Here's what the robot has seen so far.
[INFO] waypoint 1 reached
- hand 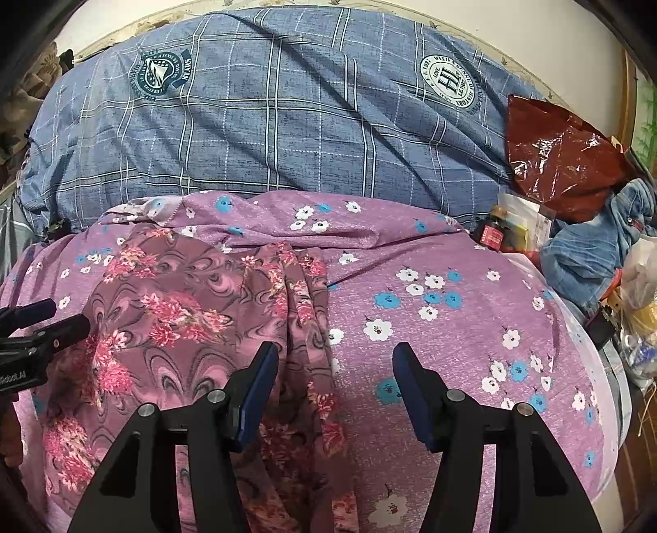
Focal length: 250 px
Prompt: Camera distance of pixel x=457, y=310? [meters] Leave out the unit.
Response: 0.238

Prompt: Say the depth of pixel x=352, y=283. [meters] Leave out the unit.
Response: 0.258

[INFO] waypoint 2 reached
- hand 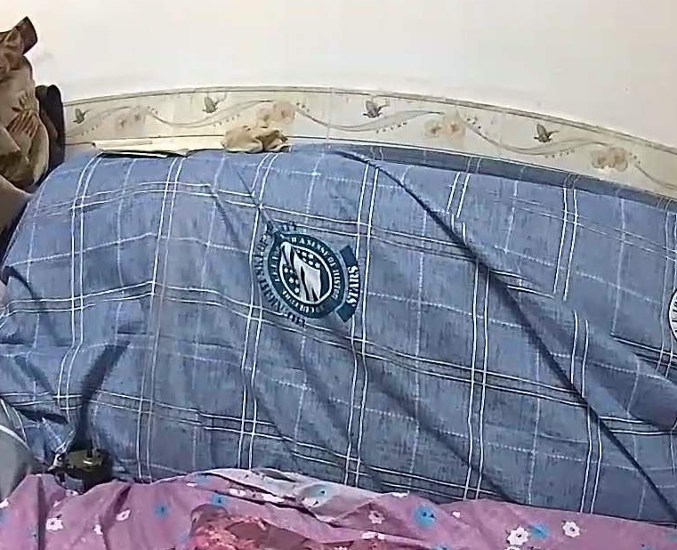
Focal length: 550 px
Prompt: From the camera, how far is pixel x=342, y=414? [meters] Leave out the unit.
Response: 0.633

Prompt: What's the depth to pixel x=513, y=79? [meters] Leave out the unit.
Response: 0.893

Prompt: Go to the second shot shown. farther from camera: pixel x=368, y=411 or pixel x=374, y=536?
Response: pixel x=368, y=411

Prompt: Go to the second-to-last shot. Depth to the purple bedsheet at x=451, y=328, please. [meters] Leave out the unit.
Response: 0.219

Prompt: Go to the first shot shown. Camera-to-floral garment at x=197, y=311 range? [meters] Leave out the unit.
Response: 0.155

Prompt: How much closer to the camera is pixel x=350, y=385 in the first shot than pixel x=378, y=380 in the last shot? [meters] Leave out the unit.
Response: 0.467

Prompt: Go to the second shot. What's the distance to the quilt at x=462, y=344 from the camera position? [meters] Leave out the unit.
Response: 0.637

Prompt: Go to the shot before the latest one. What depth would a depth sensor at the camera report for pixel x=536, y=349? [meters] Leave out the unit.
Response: 0.198

